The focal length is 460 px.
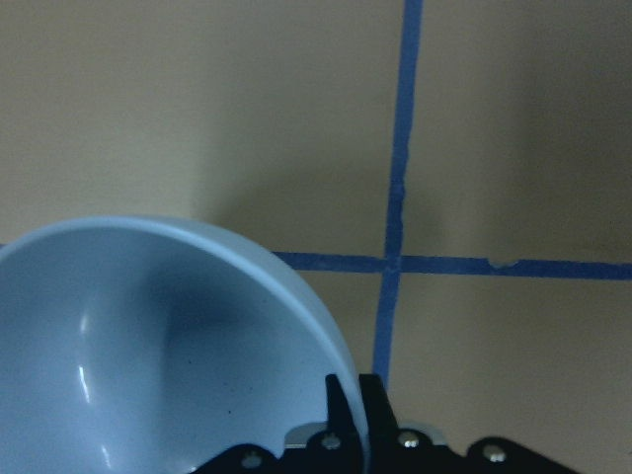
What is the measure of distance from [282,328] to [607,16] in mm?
234

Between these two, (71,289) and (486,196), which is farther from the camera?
(486,196)

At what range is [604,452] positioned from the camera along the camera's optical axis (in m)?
0.270

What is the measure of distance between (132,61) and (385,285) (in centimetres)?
18.1

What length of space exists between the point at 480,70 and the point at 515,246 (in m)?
0.097

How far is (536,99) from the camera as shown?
0.806ft

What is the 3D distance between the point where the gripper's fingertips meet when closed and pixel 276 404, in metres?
0.063

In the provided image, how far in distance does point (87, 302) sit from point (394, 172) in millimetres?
164

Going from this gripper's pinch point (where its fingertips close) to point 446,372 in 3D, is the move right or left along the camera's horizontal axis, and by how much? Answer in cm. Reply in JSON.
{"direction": "right", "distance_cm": 6.1}

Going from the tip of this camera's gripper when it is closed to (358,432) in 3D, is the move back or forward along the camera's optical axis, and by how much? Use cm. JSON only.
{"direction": "back", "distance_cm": 4.1}

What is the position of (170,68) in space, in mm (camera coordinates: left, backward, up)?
(78, -241, 89)

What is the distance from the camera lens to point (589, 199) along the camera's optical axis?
25.2cm

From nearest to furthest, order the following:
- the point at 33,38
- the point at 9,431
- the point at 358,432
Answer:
the point at 358,432 → the point at 9,431 → the point at 33,38

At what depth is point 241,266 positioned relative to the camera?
0.166 m

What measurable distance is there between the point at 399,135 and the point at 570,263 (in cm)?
12.0

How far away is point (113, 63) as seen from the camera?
24.0cm

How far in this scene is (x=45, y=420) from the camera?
0.196 metres

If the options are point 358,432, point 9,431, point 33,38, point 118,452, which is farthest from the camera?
point 33,38

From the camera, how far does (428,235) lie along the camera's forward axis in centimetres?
25.4

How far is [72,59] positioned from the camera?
0.787 feet

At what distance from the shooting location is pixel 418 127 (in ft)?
0.809

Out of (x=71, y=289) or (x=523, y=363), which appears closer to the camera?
(x=71, y=289)

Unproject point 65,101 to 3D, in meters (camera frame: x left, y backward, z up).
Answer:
(0.134, -0.242, 0.073)

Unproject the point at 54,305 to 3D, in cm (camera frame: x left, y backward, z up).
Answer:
(11.2, -19.5, -2.8)

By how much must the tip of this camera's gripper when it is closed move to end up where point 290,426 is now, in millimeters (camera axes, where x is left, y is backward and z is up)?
(25, -44, -26)

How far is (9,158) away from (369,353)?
0.736 ft

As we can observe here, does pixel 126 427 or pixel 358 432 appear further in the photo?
pixel 126 427
